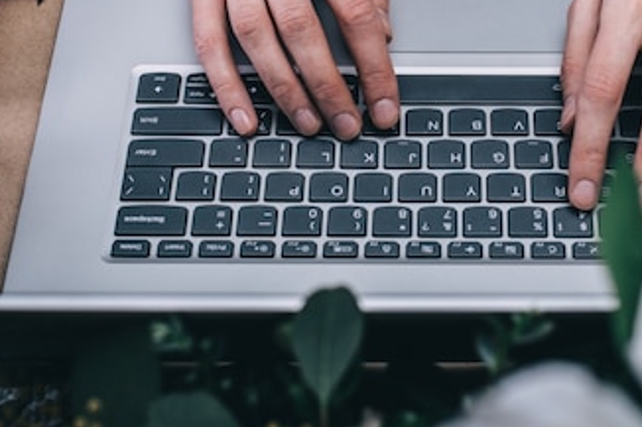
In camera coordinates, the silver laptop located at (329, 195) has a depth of 27.6 in.
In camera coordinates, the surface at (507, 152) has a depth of 28.1 in.
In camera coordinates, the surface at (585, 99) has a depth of 27.9 in.
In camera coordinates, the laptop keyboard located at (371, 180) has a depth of 27.8 in.
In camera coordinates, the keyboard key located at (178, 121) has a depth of 28.7 in.
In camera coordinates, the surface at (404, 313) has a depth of 20.5 in.
